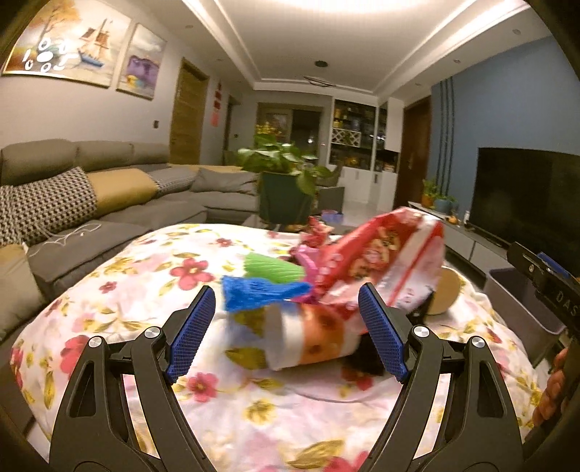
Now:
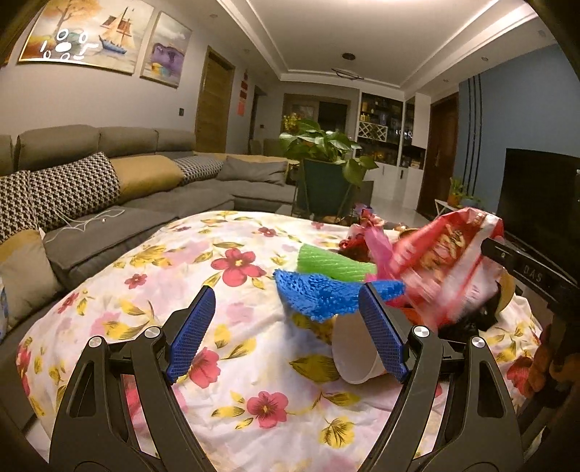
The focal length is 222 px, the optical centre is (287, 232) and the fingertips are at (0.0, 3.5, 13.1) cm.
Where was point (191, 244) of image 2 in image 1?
[154, 255]
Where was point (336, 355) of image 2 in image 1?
[268, 348]
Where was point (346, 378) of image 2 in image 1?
[272, 367]
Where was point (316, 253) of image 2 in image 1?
[259, 260]
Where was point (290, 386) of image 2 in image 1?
[221, 369]
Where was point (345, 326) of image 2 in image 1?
[275, 323]
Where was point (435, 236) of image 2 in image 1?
[365, 241]
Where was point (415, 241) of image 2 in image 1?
[342, 249]
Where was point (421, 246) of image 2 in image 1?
[349, 253]
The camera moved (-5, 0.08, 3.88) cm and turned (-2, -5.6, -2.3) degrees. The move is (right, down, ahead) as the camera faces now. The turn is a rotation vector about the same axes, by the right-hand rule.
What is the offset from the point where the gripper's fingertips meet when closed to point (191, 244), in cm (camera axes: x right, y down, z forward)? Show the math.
Same point in image 1: (154, 255)
Lens distortion: too large to triangulate
Estimated depth ≈ 31.3 cm
Right of the camera ≈ -14.6 cm
Down from the camera ≈ 1.9 cm
Offset = (right, down, depth) - fingertips = (-14.6, 1.9, 31.3) - (0.0, 3.5, 13.1) = (-14.6, -1.6, 18.2) cm
Is that point where the fingertips would close? no
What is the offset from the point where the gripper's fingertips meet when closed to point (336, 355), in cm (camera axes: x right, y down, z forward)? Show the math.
Same point in image 1: (268, 348)
Lens distortion: too large to triangulate
Estimated depth ≈ 16.4 cm
Right of the camera ≈ 4.2 cm
Down from the camera ≈ 10.4 cm
Offset = (right, down, depth) - fingertips = (4.2, 10.4, 16.4) - (0.0, 3.5, 13.1) = (4.2, 6.9, 3.3) cm
Is that point where the fingertips would close? no
